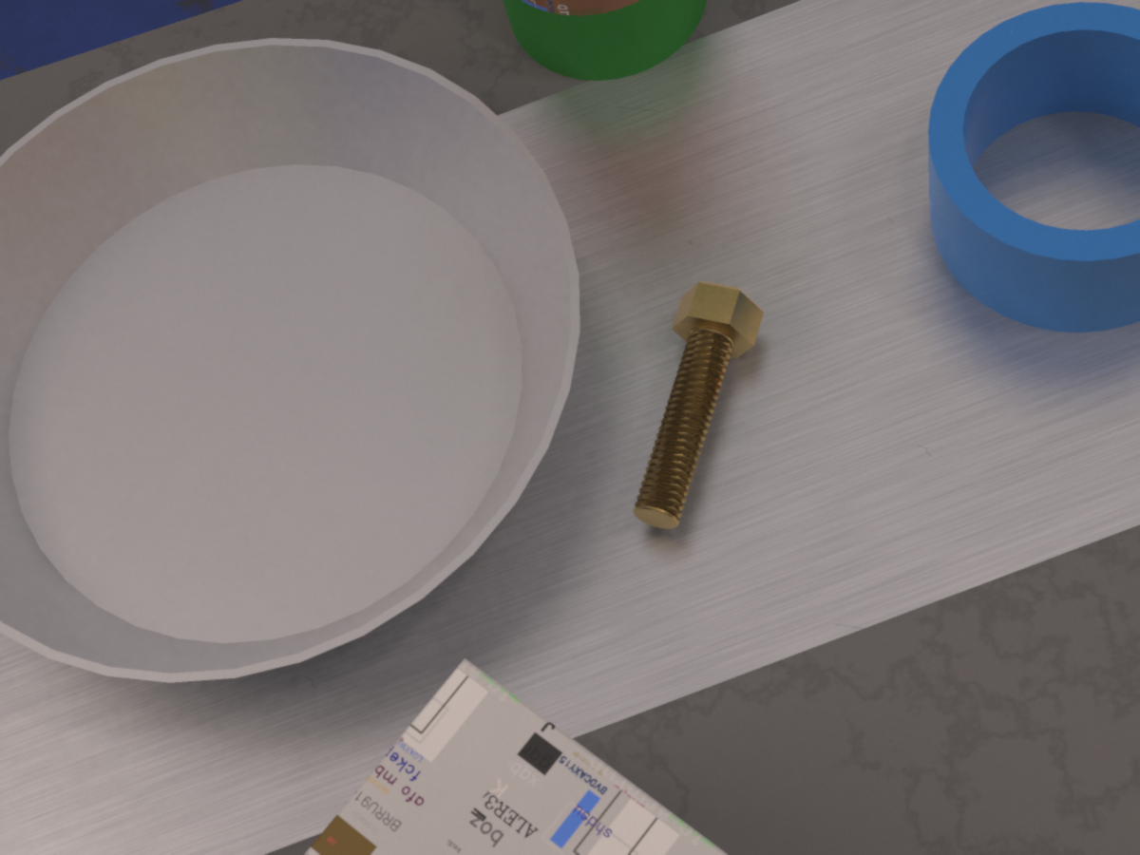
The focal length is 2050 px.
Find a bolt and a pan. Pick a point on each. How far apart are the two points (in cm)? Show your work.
Bolt: at (693, 393), depth ≈ 67.3 cm
Pan: at (266, 354), depth ≈ 72.5 cm
Offset across the image ≈ 14.9 cm
Depth offset = 72.5 - 67.3 = 5.2 cm
Distance = sqrt(offset across the image^2 + depth offset^2) = sqrt(14.9^2 + 5.2^2) = 15.8 cm
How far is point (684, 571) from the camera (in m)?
0.67
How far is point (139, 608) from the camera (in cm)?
69.0
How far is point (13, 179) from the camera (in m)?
0.73
